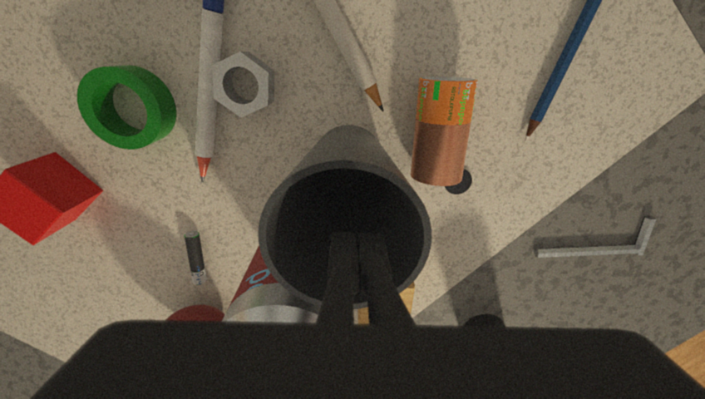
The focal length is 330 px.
camera-to-marker near column 206, row 81 distance: 0.20 meters
camera-to-coin near column 462, row 185 distance: 0.23 meters
camera-to-nut near column 228, row 90 distance: 0.20 meters
camera-to-cup near column 342, row 209 distance: 0.21 meters
camera-to-battery near column 442, row 129 distance: 0.19 meters
camera-to-pencil near column 563, row 64 distance: 0.19 meters
which nearer pixel column 89, row 320 or pixel column 416, row 35: Pixel column 416, row 35
